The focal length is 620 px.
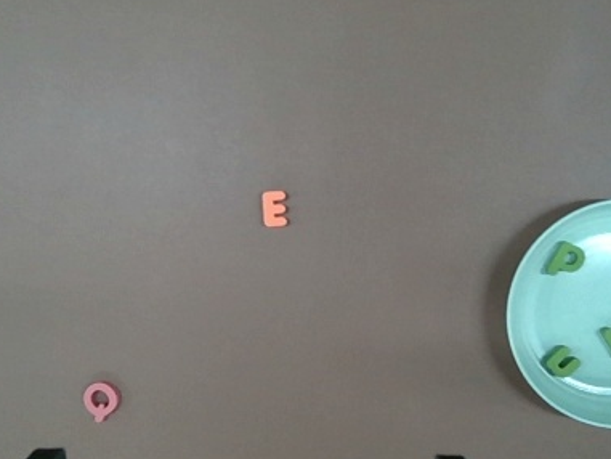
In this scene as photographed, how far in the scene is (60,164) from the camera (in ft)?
1.896

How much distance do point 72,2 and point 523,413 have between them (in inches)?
21.95

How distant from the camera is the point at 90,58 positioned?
0.571m

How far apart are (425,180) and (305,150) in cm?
11.1

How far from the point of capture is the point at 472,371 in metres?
0.564

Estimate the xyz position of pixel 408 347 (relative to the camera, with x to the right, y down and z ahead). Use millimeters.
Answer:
(93, 108, 567)

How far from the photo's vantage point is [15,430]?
0.594 m

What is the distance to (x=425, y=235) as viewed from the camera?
0.561 m

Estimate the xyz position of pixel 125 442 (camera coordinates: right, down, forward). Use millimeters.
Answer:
(-173, 205, 588)

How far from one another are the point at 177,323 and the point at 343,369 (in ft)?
0.530

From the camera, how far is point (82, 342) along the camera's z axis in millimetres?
585

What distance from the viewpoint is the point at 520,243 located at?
1.825ft

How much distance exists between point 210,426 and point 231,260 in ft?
0.522

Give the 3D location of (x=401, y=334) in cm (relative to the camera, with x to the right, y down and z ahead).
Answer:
(8.7, 9.6, 56.7)

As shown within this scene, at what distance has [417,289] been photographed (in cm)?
56.4

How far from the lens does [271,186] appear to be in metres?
0.567

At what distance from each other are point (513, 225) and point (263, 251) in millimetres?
225

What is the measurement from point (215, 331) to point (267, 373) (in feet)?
0.202
